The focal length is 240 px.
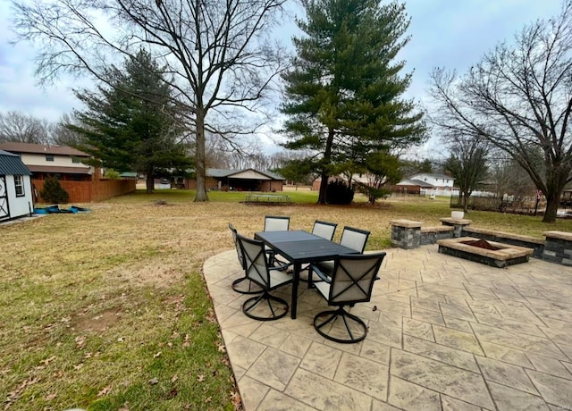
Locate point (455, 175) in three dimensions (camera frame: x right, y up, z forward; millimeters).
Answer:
(12280, 2171, 17344)

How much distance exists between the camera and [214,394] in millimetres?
1799

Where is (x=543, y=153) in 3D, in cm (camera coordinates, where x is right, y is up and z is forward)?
(1251, 254, 1161)

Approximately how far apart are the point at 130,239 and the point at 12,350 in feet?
14.5

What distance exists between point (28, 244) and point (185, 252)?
3.97 metres

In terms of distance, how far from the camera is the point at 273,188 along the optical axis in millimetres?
38688

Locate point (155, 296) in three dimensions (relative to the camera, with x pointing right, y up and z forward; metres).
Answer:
(-1.84, -1.29, 3.39)

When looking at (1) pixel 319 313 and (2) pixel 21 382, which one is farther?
(1) pixel 319 313

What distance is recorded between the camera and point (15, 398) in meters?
1.77

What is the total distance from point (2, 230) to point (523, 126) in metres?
20.4

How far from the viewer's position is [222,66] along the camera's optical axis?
15.0 m

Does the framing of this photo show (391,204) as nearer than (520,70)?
No

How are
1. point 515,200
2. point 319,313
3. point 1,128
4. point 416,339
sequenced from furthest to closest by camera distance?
point 1,128 > point 515,200 > point 319,313 > point 416,339

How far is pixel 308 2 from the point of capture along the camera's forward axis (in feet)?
43.7

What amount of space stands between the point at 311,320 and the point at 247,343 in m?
0.81

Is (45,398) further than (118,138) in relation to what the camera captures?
No

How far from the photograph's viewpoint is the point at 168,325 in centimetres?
268

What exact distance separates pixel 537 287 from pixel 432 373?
3359 mm

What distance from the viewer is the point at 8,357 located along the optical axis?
7.11 ft

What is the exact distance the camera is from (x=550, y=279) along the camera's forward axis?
4.20 m

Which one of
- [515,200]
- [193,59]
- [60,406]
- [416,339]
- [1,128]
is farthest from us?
[1,128]

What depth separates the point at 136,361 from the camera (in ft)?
7.01

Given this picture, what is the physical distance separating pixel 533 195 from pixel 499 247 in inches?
1049
